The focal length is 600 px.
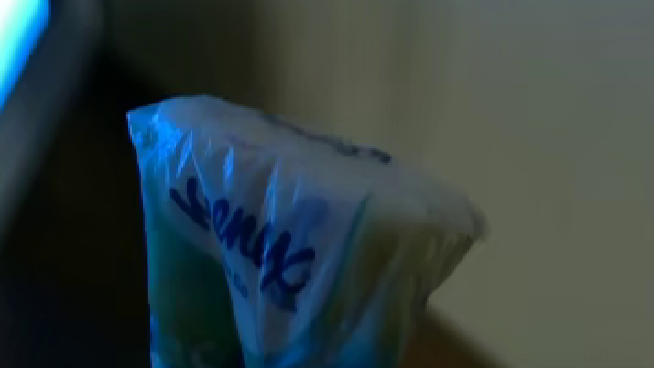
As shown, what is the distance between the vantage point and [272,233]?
0.072 meters

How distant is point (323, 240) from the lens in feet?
0.225

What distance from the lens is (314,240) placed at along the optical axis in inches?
2.72

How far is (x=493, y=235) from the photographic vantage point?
0.264 m

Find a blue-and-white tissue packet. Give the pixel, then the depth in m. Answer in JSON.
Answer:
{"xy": [284, 281], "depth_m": 0.070}

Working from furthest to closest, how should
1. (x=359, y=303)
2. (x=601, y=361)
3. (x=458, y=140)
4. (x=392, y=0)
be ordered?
(x=601, y=361) > (x=458, y=140) > (x=392, y=0) > (x=359, y=303)

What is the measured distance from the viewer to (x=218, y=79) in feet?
0.746

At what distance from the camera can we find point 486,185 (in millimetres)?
234

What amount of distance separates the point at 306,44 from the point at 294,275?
0.139 metres

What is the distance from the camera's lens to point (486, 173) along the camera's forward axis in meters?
0.227

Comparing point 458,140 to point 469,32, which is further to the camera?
point 458,140

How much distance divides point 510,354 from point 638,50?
0.821ft

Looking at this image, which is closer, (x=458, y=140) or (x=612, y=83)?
(x=612, y=83)

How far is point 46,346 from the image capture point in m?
0.193

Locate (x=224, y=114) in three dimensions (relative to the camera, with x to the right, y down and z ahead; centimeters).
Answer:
(-1.5, -1.0, 8.8)

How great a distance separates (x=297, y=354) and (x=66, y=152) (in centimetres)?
17.1

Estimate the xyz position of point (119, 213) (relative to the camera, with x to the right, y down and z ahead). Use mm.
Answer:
(-79, 11, 221)

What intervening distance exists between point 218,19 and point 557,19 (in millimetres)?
105
